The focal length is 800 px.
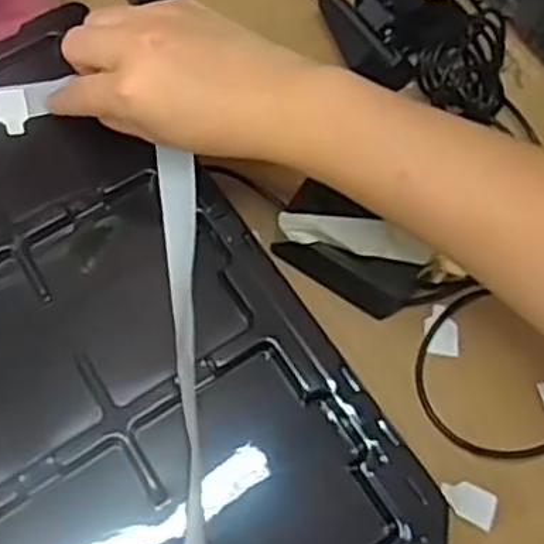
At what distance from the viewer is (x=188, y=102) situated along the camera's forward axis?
36.4 centimetres

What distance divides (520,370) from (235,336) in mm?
172

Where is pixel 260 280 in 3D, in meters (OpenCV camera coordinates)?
(-0.006, 0.003, 0.407)

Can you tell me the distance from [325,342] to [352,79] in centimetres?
12.5

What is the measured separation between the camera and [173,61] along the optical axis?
358 mm

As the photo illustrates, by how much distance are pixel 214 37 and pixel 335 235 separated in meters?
0.126

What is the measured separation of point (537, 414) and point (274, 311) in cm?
16.6

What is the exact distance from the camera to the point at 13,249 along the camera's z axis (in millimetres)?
390

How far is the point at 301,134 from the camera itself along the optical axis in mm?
367

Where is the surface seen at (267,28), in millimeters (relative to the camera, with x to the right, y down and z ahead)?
(-1, -165, 532)

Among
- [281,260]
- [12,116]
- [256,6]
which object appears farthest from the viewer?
[256,6]

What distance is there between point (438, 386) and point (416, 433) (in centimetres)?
3.5

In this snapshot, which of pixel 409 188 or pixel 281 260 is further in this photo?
pixel 281 260

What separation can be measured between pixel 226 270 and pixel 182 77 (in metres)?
0.101

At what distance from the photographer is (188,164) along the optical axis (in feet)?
1.336

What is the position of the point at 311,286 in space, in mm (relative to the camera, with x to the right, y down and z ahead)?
(22, 7, 483)

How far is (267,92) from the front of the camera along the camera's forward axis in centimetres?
36.2

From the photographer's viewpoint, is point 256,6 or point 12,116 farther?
point 256,6

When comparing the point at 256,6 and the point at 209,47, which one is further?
the point at 256,6

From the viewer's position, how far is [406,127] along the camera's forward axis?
0.354m

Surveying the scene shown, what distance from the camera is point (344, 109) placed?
0.359m

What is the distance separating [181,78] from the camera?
14.18 inches

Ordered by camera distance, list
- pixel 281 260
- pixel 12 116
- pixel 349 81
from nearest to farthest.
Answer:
pixel 349 81
pixel 12 116
pixel 281 260
